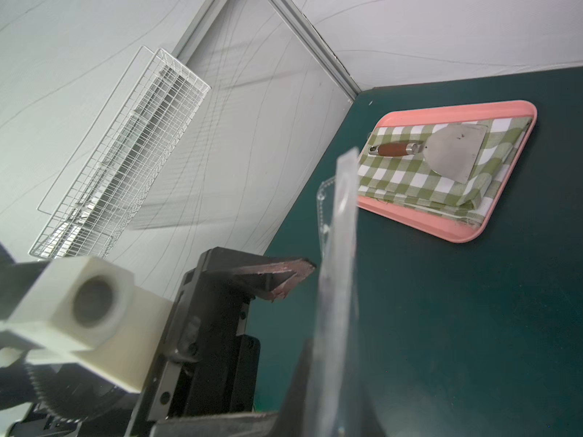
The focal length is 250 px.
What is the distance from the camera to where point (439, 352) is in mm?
286

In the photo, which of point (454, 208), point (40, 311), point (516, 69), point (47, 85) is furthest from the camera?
point (47, 85)

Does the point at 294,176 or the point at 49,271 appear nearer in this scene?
the point at 49,271

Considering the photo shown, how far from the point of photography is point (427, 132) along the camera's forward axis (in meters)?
0.43

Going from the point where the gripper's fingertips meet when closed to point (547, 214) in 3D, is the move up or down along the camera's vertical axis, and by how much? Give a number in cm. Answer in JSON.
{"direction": "up", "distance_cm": 5.3}

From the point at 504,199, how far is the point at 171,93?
1.992 feet

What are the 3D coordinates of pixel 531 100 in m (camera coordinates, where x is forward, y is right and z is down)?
(0.326, 0.360, -0.166)

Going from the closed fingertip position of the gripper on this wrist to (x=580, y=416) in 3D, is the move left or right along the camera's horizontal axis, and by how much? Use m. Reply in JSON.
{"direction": "right", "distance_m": 0.238}

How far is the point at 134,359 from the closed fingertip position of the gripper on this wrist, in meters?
0.09

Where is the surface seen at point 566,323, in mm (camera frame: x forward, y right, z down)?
(214, 271, 97)

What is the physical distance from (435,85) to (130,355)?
0.63 m

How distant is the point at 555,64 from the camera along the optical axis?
0.32 meters

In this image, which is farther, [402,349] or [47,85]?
[47,85]

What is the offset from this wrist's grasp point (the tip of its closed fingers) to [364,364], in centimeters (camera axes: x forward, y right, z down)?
(25.8, 9.7, 15.1)

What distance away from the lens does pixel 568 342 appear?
20.8 centimetres

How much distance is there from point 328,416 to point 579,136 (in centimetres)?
42.8

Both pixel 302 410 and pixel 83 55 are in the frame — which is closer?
pixel 302 410

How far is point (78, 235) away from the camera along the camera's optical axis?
1.745 ft

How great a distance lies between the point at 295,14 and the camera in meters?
0.59

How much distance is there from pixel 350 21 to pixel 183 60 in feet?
1.21

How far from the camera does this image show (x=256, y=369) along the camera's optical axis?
0.16m

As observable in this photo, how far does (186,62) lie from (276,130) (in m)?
0.24

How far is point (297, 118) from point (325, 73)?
143 millimetres

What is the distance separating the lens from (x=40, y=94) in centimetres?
47.1

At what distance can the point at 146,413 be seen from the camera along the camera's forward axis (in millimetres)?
113

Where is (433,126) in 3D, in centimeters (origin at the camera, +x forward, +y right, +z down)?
(42.5, 26.5, -15.9)

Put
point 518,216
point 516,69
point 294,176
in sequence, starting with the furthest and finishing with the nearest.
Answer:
point 294,176, point 516,69, point 518,216
